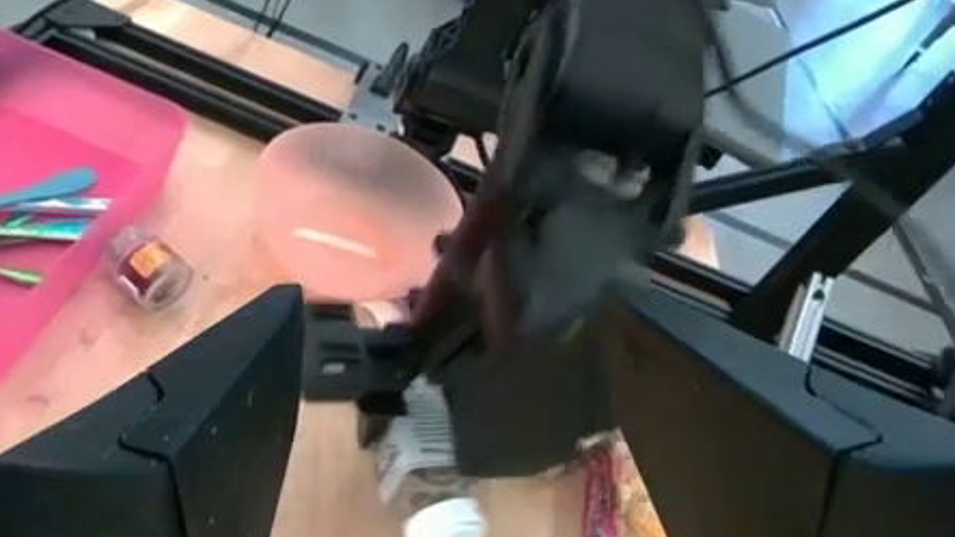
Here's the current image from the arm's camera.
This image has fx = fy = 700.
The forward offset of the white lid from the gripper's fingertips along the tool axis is 20.0 centimetres.
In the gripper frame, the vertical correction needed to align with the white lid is 25.7 centimetres down.
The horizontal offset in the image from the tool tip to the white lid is 2.5 centimetres right.
